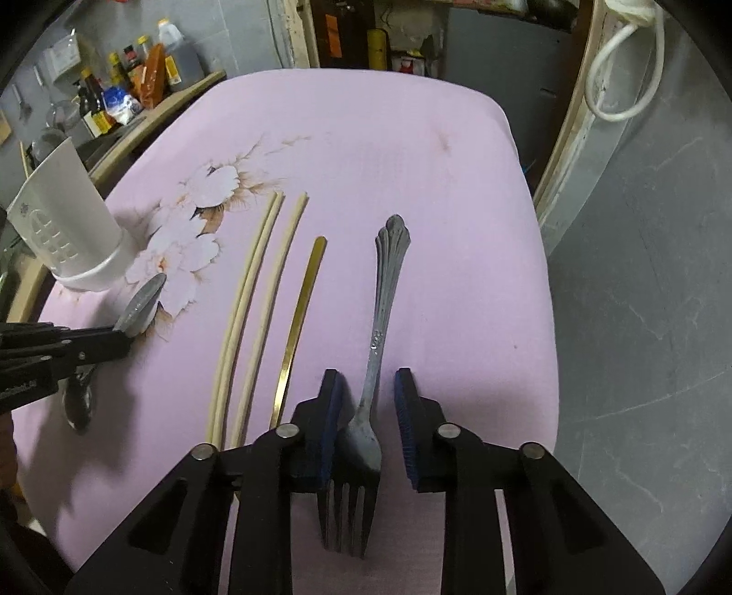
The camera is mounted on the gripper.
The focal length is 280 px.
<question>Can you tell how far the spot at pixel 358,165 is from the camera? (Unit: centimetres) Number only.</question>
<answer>19.4</answer>
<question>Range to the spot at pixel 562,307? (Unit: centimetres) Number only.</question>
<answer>73.9</answer>
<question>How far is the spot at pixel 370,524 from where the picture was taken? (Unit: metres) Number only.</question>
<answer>0.093</answer>
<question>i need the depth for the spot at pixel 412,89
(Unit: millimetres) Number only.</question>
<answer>263</answer>
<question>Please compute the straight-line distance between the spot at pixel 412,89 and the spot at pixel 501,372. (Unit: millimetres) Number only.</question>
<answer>328</answer>
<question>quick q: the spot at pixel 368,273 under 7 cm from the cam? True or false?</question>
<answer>False</answer>
